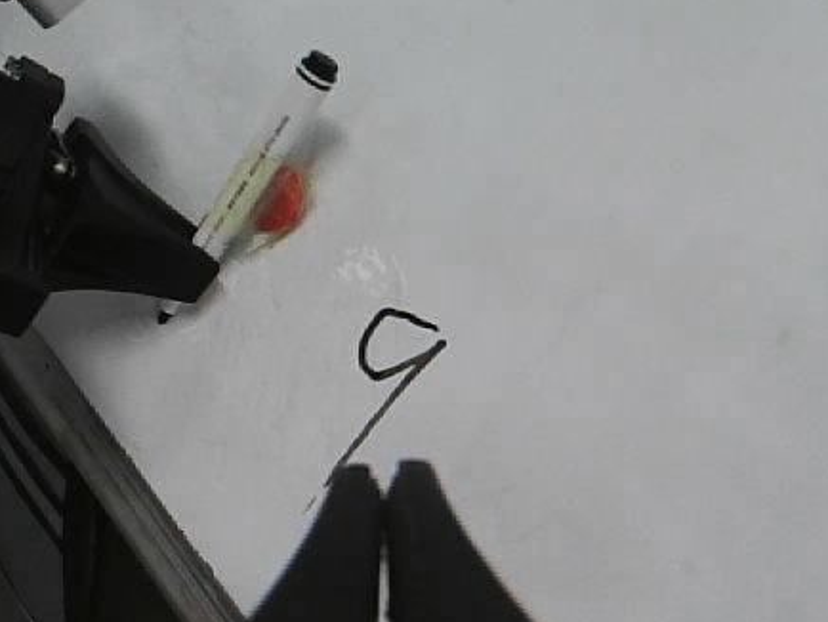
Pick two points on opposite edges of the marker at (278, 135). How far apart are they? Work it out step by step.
True size ~ 9.3 cm
Edges: (206, 251), (328, 55)
Apparent size = sqrt((328 - 206)**2 + (251 - 55)**2) = 231 px
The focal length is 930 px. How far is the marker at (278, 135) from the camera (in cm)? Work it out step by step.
Distance from the camera = focal length * true size / apparent size = 930 * 9.3 / 231 = 37.4 cm
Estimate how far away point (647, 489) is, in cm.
29.3
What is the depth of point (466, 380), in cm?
32.9
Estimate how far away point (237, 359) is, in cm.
37.7
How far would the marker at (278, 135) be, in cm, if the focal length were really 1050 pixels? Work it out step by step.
Distance from the camera = focal length * true size / apparent size = 1050 * 9.3 / 231 = 42.3 cm
